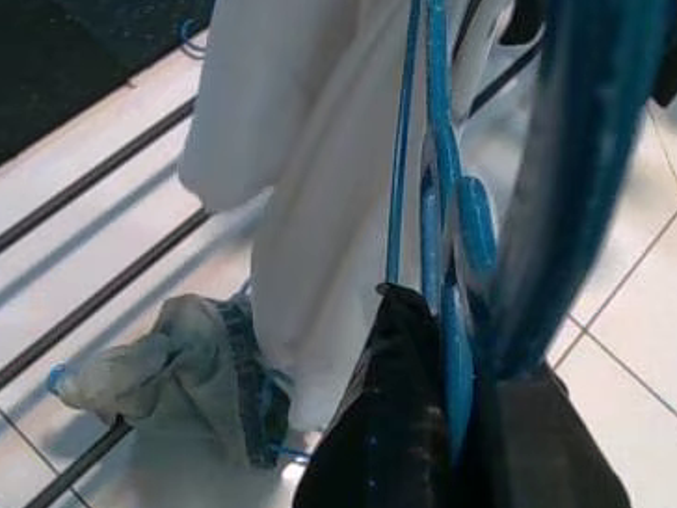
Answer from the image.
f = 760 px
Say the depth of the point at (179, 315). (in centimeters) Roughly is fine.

77 cm.

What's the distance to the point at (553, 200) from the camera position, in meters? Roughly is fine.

0.08 m.

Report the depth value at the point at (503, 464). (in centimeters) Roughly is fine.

7 cm.

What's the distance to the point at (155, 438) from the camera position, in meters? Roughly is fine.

0.83 m.

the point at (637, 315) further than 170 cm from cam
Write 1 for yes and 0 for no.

0

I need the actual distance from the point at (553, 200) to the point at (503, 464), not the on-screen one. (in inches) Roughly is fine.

1 in.

